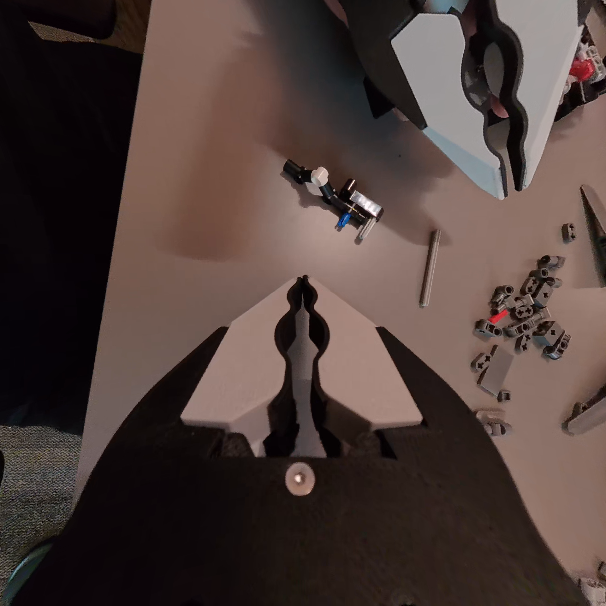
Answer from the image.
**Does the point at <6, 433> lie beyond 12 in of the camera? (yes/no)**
yes

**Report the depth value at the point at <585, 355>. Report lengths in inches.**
About 7.8 in.

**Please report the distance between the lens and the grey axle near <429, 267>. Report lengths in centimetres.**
17.6 cm from the camera.

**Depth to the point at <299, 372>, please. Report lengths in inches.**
That's 6.2 in.

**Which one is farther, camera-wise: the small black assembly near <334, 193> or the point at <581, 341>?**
The point at <581, 341> sits farther back.

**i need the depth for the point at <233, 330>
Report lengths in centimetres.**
The depth is 9.2 cm.

